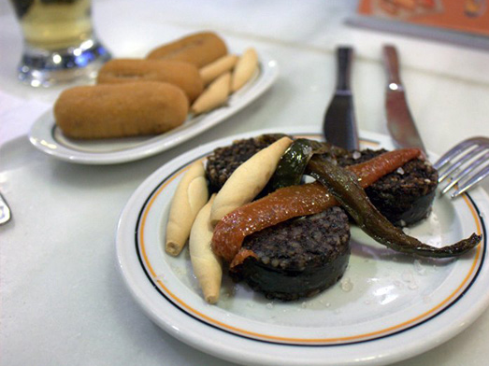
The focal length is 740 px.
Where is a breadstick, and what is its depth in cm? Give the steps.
Position in the image: (205, 255)
Edge pixels: (211, 303), (212, 194)
Size in pixels = sqrt((212 - 211)^2 + (303 - 194)^2) = 109 px
Physical size: about 5.5 cm
Depth = focal length * physical size / size in pixels = 740 * 5.5 / 109 = 37.3 cm
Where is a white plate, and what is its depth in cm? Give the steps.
Position in the image: (147, 145)
Edge pixels: (38, 148), (276, 77)
Size in pixels = sqrt((276 - 38)^2 + (148 - 77)^2) = 248 px
Physical size: about 16.4 cm
Depth = focal length * physical size / size in pixels = 740 * 16.4 / 248 = 48.9 cm
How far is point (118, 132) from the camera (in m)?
0.499
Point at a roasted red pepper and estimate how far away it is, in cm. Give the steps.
Position in the image: (294, 204)
Edge pixels: (212, 242), (418, 150)
Size in pixels = sqrt((418 - 212)^2 + (242 - 150)^2) = 226 px
Physical size: about 11.5 cm
Depth = focal length * physical size / size in pixels = 740 * 11.5 / 226 = 37.7 cm
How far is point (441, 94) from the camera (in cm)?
60.2
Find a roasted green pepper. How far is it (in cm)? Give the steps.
Position in the image: (373, 216)
Edge pixels: (308, 169), (457, 255)
Size in pixels = sqrt((457 - 308)^2 + (255 - 169)^2) = 172 px
Physical size: about 9.1 cm
Depth = focal length * physical size / size in pixels = 740 * 9.1 / 172 = 39.2 cm
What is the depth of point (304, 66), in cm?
66.3
